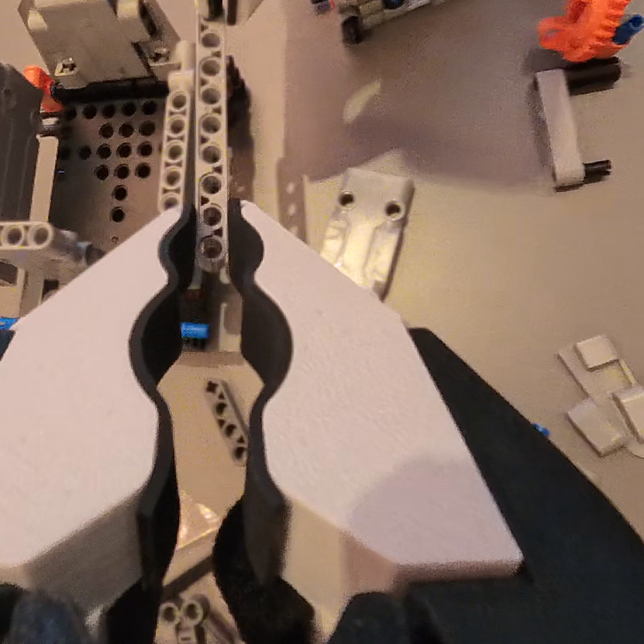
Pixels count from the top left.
> What's nearer the camera in this picture, the surface at (622, 400) or the surface at (67, 8)?
surface at (67, 8)
> Need the farther of the surface at (511, 615) and the surface at (213, 112) from the camera.
surface at (213, 112)
> Taking depth into account, what's the distance between the surface at (67, 8) and the surface at (426, 518), in cm? Leave out the unit.
17.6
> what is distance between the surface at (213, 112) and the surface at (596, 562)
Measure in cm. Leave out the unit.
11.8
> Looking at this photo, what's the depth of the surface at (578, 615), in cm? Leave out the unit.
6.7
> How far is the surface at (426, 518) from me, looking through this camera, in cm? Leave out the unit.
7.2
